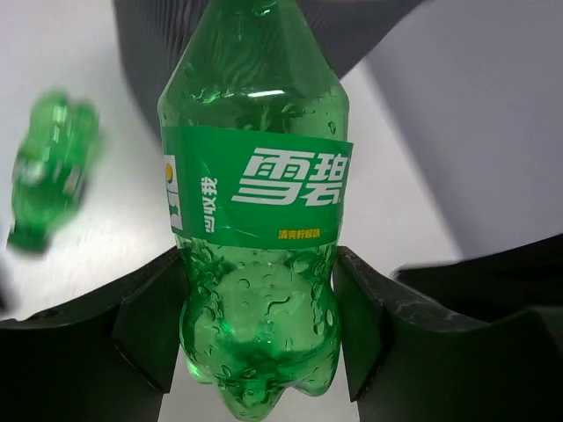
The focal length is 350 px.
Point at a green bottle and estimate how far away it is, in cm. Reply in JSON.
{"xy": [252, 105], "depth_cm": 9.4}
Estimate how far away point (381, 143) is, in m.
0.557
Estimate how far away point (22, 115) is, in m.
0.368
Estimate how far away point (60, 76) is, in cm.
39.2
